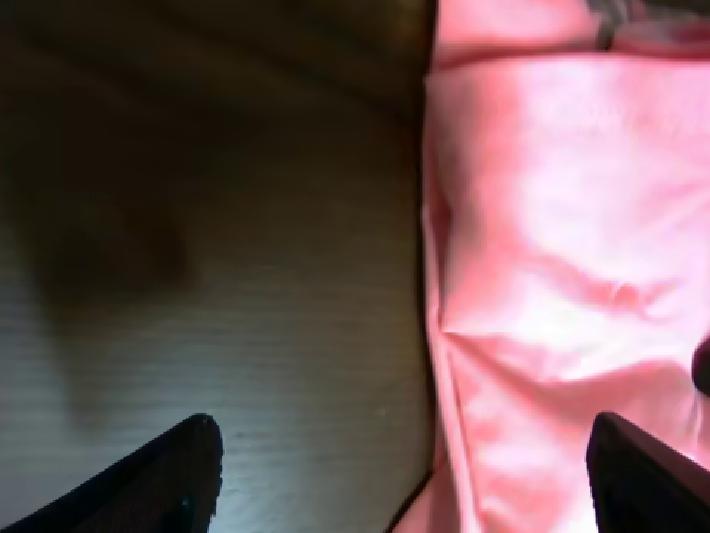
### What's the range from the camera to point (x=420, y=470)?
about 0.171 m

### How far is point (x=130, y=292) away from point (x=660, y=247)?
about 0.166 m

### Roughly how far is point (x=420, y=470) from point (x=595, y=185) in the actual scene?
about 0.115 m

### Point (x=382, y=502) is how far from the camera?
about 0.167 m

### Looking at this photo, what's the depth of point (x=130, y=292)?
about 0.128 m

